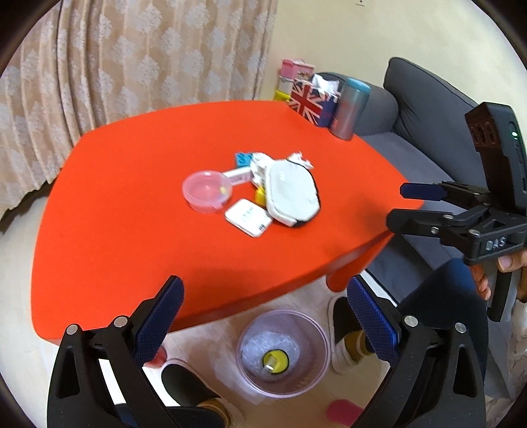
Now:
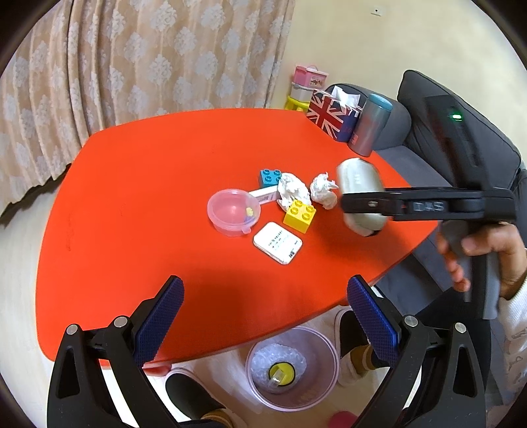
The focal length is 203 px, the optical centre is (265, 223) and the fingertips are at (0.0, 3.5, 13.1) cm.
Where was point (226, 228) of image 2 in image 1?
[199, 206]
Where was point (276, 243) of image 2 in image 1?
[247, 218]
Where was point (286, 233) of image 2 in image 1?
[257, 208]
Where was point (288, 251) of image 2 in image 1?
[259, 224]
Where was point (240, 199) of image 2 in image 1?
[214, 179]
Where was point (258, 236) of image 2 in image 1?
[230, 212]
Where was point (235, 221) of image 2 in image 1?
[208, 199]
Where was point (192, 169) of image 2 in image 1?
[172, 157]
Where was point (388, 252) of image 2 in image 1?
[365, 230]
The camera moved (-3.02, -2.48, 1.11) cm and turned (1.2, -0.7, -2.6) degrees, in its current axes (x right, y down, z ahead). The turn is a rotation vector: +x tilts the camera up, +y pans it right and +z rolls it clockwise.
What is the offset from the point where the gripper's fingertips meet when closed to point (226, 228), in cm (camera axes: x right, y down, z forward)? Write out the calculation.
Same point in image 1: (199, 206)
Lens distortion: too large to triangulate
Estimated depth ≈ 21.0 cm
Right of the camera = (x - centre x) × depth / focal length = (226 - 265) × 21.0 / 203 = -4.0 cm
Down from the camera = (y - centre y) × depth / focal length = (228 - 223) × 21.0 / 203 = 0.5 cm
From the fingertips = (right, down, depth) - fingertips = (-4.0, 0.5, 21.0) - (0.0, 3.5, 13.1) = (-4.0, -3.0, 7.9) cm
Would the fingertips close on that exact spot? no
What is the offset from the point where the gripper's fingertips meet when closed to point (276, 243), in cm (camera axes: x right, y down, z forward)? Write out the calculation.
Same point in image 1: (247, 218)
Lens distortion: small
With the camera's turn undone = (247, 218) rotated by (-1.2, 0.7, 2.6) degrees = (250, 222)
Disparity in x = 250 - 276 = -26 px
Pixels from centre = 250 - 265 = -15 px
Depth = (focal length × move right - pixels from centre × move ahead) / disparity = (203 × (-3.02) - (-15) × 1.11) / (-26) = (-613.06 - (-16.65)) / (-26) = -596.41 / (-26) = 22.9 cm
Right of the camera = (x - centre x) × depth / focal length = (276 - 265) × 22.9 / 203 = 1.2 cm
Down from the camera = (y - centre y) × depth / focal length = (243 - 223) × 22.9 / 203 = 2.3 cm
From the fingertips = (right, down, depth) - fingertips = (1.2, 2.3, 22.9) - (0.0, 3.5, 13.1) = (1.2, -1.2, 9.8) cm
Would the fingertips close on that exact spot? no
